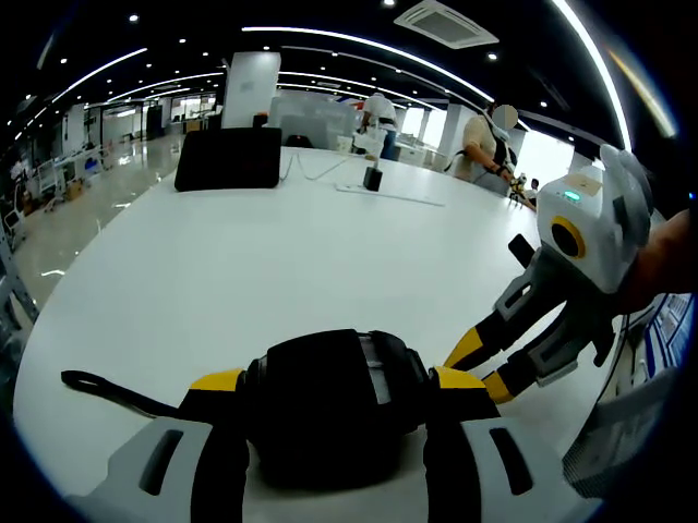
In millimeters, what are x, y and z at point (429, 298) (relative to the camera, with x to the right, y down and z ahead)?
(99, 39, 257)

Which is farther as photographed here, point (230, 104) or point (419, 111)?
point (419, 111)

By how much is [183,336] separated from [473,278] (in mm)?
372

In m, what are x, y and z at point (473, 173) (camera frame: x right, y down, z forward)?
(0.886, -0.626, 1.315)

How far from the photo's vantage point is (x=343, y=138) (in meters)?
0.898

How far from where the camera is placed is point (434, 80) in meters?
3.621

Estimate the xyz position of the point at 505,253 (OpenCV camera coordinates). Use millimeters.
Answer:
(367, -27, 434)

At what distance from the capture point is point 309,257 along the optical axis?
0.278 metres

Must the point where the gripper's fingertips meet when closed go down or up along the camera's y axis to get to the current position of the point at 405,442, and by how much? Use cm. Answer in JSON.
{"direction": "down", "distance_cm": 6.5}

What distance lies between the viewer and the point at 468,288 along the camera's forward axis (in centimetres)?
28.9

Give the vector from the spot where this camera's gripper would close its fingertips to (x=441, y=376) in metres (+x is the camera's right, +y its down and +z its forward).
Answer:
(0.040, -0.008, -0.026)

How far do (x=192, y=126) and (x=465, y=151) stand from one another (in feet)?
18.070

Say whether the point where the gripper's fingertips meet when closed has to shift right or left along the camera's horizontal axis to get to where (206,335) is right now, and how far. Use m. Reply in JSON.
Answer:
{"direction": "left", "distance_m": 0.119}

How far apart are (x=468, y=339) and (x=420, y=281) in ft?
0.435

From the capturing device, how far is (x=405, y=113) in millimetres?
5160

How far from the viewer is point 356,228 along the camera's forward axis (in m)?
0.366

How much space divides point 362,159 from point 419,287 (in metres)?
0.830

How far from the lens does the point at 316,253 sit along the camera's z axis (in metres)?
0.287

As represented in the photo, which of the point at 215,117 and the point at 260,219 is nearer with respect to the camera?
the point at 260,219

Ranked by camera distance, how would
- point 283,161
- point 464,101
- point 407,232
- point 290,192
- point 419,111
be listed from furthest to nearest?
point 419,111 → point 464,101 → point 283,161 → point 290,192 → point 407,232

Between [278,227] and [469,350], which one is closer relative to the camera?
[469,350]

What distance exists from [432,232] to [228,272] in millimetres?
358

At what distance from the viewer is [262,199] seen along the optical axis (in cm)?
39.8

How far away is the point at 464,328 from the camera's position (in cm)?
22.4

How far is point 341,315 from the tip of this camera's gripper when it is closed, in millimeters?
98

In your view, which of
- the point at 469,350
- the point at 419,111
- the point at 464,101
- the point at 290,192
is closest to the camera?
the point at 469,350

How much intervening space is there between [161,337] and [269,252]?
163 mm
